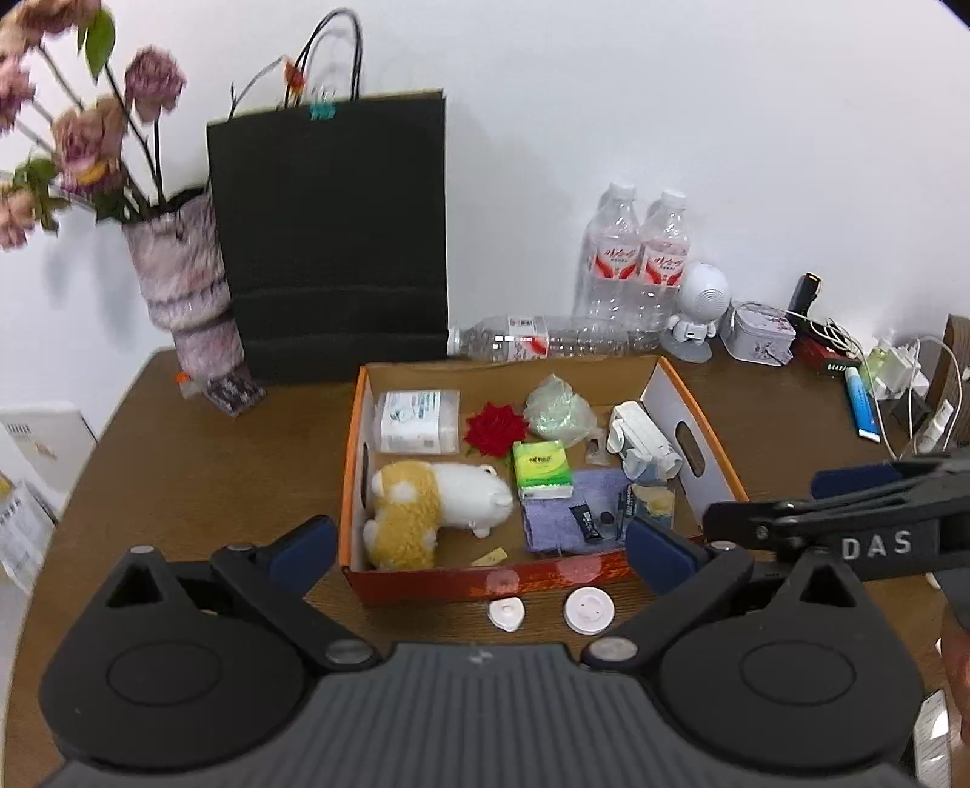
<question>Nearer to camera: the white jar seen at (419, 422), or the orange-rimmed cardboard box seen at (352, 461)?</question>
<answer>The orange-rimmed cardboard box.</answer>
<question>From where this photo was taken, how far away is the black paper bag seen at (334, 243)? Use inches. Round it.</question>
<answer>17 inches.</answer>
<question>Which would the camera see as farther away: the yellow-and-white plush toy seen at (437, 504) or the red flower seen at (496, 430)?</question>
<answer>The red flower.</answer>
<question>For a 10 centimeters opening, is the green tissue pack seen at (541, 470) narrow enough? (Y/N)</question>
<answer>Y.</answer>
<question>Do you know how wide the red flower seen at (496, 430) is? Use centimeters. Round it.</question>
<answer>6 centimeters.</answer>
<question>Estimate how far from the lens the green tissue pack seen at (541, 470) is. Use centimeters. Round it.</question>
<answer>41 centimeters.</answer>
